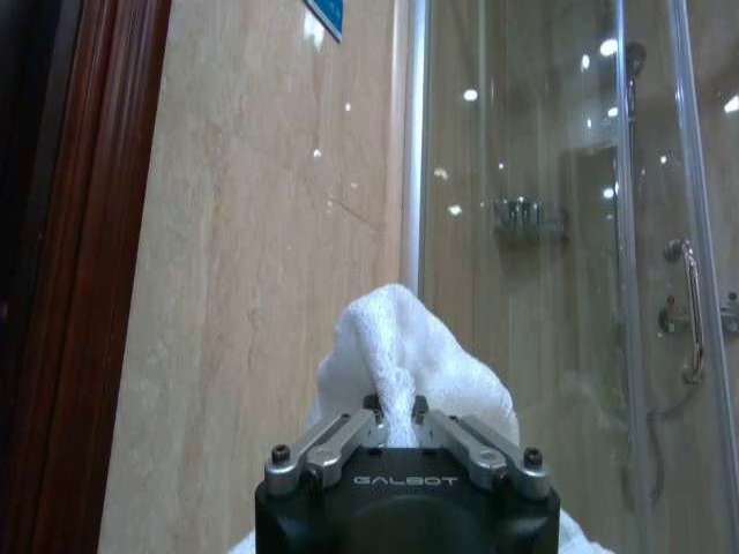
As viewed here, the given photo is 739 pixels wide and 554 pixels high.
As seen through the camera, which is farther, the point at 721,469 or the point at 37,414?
the point at 721,469

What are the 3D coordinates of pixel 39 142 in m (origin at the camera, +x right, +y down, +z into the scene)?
(-0.295, -0.092, 0.333)

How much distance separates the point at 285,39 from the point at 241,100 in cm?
11.8

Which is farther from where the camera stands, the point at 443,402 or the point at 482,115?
the point at 482,115

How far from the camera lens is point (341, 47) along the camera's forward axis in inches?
25.67

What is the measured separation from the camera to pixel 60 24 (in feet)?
1.119

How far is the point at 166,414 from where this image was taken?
386 mm

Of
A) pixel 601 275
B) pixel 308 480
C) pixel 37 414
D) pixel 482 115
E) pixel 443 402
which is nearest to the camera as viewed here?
pixel 308 480

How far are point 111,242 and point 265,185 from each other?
0.196 m

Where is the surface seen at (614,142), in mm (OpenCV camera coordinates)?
(394, -170, 617)

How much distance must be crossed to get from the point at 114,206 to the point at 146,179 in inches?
1.35

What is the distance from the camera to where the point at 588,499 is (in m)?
0.570

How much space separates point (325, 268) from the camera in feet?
1.937

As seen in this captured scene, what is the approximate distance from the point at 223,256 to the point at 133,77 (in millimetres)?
160

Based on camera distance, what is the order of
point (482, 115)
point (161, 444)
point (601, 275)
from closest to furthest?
point (161, 444) → point (601, 275) → point (482, 115)

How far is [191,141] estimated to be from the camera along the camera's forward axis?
42.1 centimetres

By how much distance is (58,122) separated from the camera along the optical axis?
332 mm

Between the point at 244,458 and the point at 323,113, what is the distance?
399mm

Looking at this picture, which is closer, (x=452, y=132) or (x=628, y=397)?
(x=628, y=397)

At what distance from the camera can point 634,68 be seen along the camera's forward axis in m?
0.619

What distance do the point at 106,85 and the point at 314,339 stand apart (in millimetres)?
334

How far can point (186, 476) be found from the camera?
400 mm

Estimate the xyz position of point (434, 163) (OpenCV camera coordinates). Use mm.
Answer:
(129, -191, 816)
